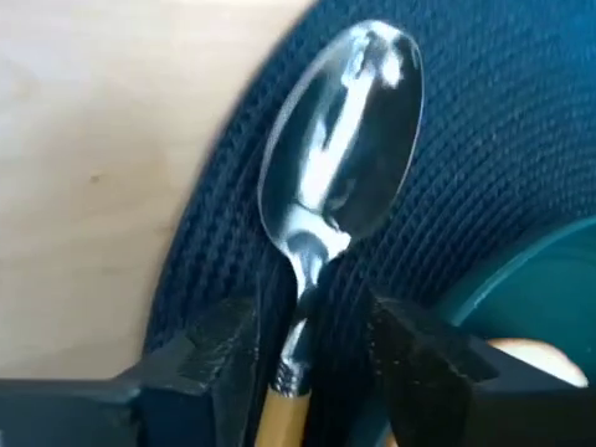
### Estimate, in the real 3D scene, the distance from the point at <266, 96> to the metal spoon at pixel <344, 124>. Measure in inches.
Around 0.9 inches, point to point.

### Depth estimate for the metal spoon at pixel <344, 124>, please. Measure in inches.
It's roughly 4.1 inches from the lens.

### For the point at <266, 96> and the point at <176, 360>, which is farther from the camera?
the point at <266, 96>

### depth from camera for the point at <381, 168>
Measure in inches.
It's about 4.3 inches away.

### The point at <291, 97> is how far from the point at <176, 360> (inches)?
approx 2.7 inches

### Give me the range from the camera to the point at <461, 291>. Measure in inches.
Estimated at 4.3 inches.

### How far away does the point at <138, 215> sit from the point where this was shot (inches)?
Somewhere near 3.8 inches.

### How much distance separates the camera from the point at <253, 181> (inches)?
4.2 inches.

